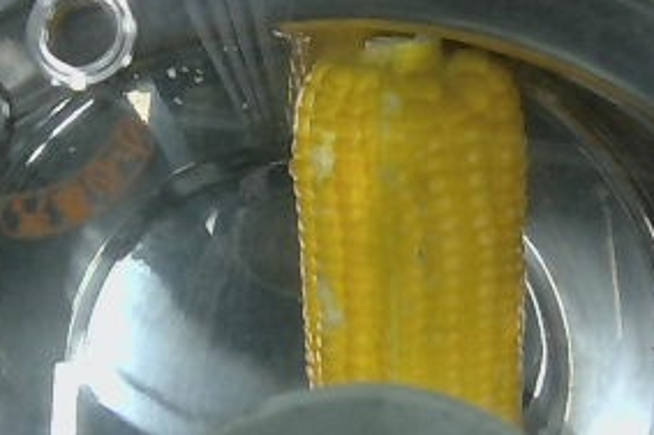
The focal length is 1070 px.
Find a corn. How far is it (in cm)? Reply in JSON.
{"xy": [410, 133], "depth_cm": 21.4}
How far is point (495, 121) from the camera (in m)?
0.22
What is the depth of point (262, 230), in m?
0.28
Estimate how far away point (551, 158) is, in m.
0.27
